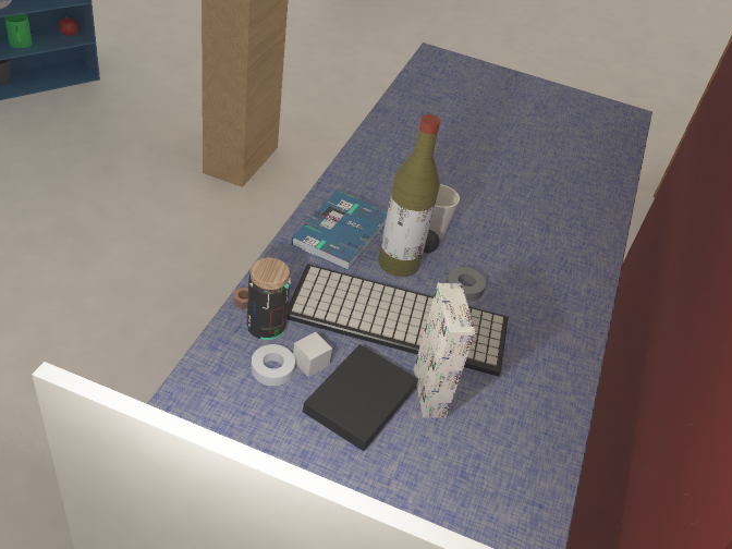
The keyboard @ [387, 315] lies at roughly 1.29 m from the camera.
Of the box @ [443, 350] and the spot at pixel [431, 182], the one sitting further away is the spot at pixel [431, 182].
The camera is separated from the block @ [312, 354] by 1.17 m.
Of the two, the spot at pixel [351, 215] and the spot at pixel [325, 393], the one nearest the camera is the spot at pixel [325, 393].
